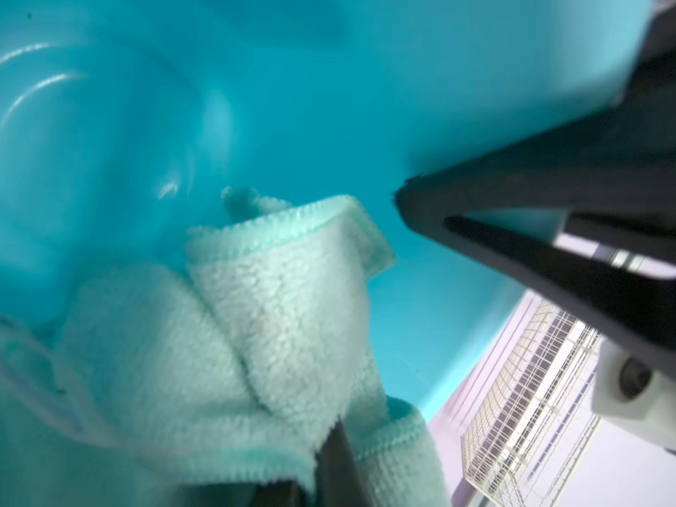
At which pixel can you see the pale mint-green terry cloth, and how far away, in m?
[278,310], 0.066 m

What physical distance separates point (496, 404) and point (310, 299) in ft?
1.946

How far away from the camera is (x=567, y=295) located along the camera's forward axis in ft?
0.242

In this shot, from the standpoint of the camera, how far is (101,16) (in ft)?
0.368

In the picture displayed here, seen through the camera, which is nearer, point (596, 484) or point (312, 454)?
point (312, 454)

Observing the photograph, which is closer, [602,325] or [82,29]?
[602,325]

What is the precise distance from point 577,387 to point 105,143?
65.9 centimetres

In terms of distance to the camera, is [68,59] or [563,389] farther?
[563,389]

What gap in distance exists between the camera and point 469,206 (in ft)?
0.247

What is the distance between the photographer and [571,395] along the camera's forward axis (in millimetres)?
506

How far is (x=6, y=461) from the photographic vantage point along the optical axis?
2.70 inches

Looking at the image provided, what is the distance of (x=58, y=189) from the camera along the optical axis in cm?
12.4

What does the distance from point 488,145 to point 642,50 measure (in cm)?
2.7

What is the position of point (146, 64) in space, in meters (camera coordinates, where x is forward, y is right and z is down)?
(0.129, -0.091, -0.084)

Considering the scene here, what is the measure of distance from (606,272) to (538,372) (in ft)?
1.803

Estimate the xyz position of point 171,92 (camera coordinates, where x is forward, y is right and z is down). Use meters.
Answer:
(0.140, -0.085, -0.076)

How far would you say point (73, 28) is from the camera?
109mm

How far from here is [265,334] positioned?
0.065m
